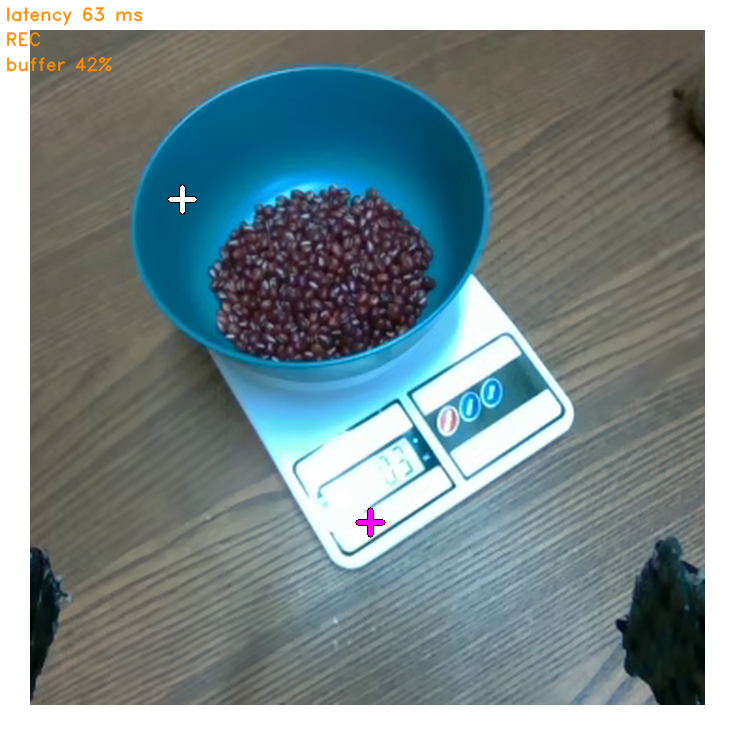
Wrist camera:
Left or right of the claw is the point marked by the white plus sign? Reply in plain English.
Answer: With respect to the fingers, the point marked by the white plus sign is located on the left.
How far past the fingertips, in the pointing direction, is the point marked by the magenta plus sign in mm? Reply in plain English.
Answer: The remaining forward travel before the fingers are even with the point marked by the magenta plus sign is 176 mm.
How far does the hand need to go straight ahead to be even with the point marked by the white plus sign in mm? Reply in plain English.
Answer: Projected onto the approach axis, the distance from the fingertips to the point marked by the white plus sign comes to 256 mm.
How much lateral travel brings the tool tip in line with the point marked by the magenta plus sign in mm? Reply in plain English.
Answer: Laterally, the point marked by the magenta plus sign lies away from the gripper tips by 9 mm to the right.
